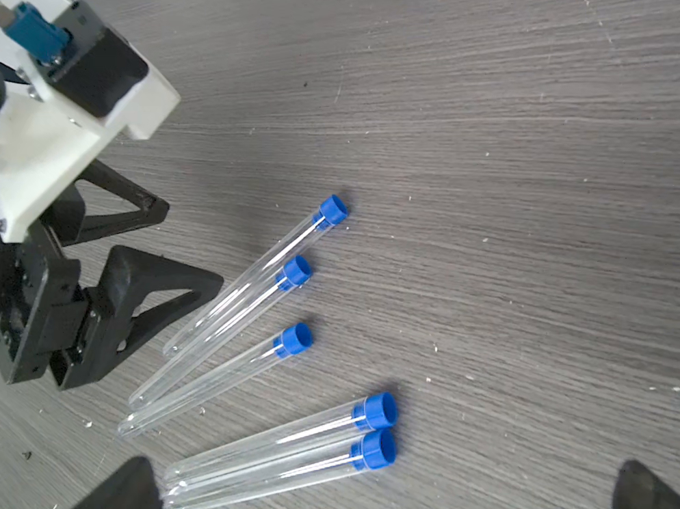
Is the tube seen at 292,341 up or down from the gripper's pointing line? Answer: down
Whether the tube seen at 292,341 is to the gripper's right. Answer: no
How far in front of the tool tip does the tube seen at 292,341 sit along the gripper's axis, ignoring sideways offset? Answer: 0.149 m
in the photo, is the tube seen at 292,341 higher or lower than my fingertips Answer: higher
